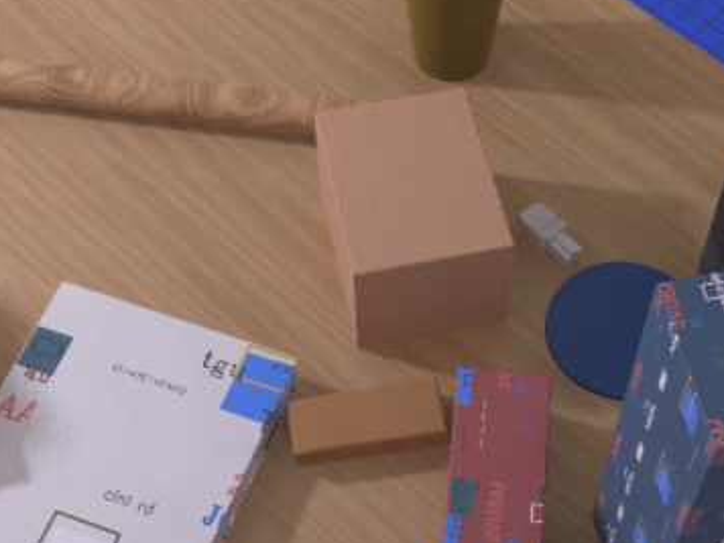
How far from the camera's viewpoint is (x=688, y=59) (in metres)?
0.893

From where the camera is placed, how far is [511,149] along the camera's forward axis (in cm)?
85.8

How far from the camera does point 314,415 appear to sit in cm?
74.5

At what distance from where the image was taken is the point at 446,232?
2.419ft

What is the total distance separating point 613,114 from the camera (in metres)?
0.871

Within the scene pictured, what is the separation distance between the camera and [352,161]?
76.4 centimetres

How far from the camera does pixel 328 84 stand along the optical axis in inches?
34.99
